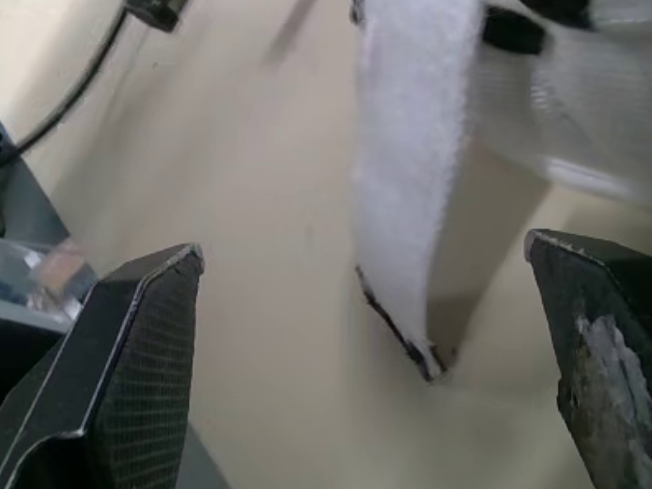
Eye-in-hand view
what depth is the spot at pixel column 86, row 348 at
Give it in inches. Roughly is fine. Close to 3 inches.
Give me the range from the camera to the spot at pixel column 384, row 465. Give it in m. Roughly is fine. Its depth is about 0.12 meters.
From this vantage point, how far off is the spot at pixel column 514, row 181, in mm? It's about 125 millimeters away.
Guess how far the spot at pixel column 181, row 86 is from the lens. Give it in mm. 228 millimeters, roughly.
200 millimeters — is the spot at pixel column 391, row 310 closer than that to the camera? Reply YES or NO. YES
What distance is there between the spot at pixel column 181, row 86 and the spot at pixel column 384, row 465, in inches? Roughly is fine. About 6 inches apart.
